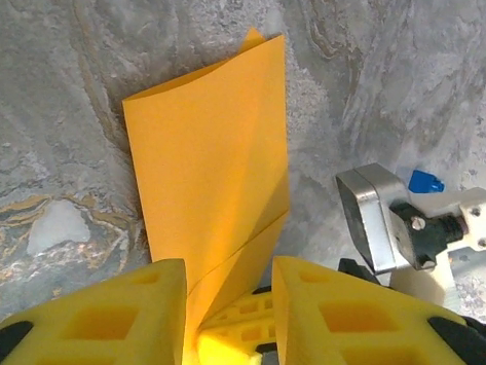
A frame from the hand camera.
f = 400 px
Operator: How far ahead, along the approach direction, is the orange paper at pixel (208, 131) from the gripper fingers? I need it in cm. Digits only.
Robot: 8.6
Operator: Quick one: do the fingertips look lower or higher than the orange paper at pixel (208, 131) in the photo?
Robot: lower
